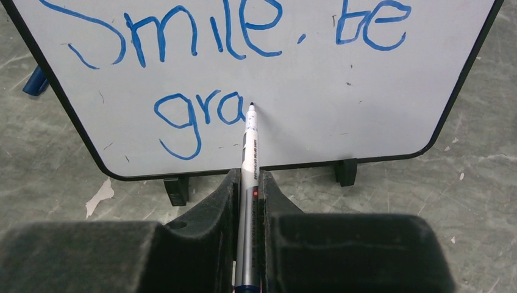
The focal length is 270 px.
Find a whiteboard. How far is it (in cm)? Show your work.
Location: (345, 66)
Opposite edges: (54, 89), (453, 89)
Apparent size = 453 − 54 = 399 px
Real size ≈ 29.6 cm
Distance from the camera = focal length × real size / apparent size = 270 × 29.6 / 399 = 20.0 cm
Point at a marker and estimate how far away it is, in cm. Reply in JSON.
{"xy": [248, 169], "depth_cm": 14.3}
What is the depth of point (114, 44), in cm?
16.6
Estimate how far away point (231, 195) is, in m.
0.11
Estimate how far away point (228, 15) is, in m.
0.16
